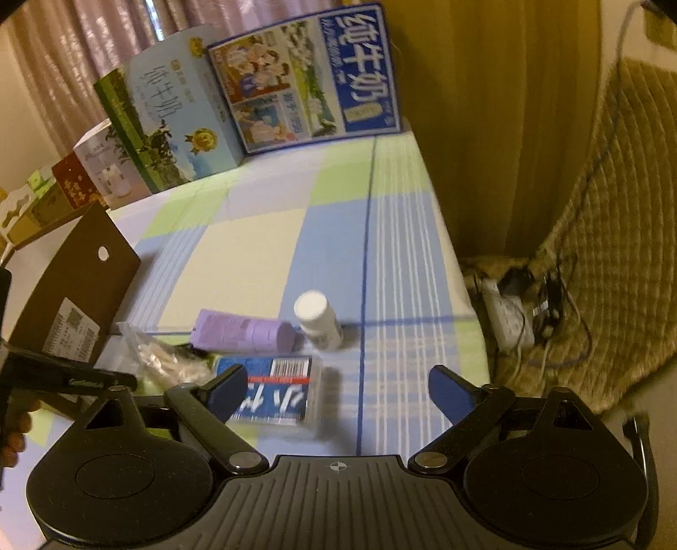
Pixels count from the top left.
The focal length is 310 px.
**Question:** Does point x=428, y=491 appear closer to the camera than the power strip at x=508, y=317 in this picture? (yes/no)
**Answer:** yes

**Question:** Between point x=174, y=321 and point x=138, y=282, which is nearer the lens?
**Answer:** point x=174, y=321

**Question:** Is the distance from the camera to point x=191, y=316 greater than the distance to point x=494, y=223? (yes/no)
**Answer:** no

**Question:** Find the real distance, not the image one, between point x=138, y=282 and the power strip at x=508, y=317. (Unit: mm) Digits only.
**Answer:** 603

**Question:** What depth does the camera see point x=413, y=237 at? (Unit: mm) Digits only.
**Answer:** 305

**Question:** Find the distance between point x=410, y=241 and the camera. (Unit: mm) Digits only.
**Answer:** 302

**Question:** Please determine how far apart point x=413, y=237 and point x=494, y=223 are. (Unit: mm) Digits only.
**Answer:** 532

